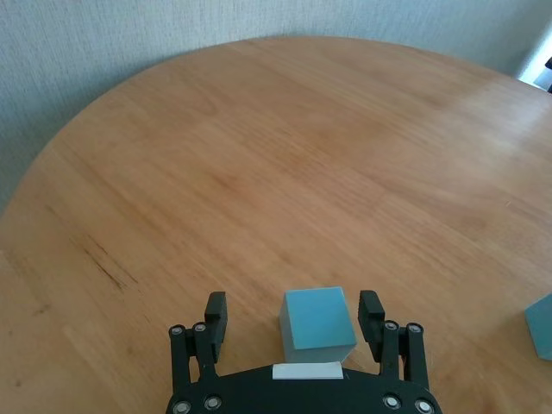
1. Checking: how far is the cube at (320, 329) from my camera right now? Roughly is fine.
16 cm
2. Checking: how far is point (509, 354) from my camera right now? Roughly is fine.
19 cm
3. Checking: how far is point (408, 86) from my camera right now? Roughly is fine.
39 cm
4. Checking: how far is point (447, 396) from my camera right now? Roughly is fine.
17 cm
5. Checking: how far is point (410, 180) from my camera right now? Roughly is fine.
28 cm
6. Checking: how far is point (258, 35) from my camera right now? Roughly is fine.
44 cm
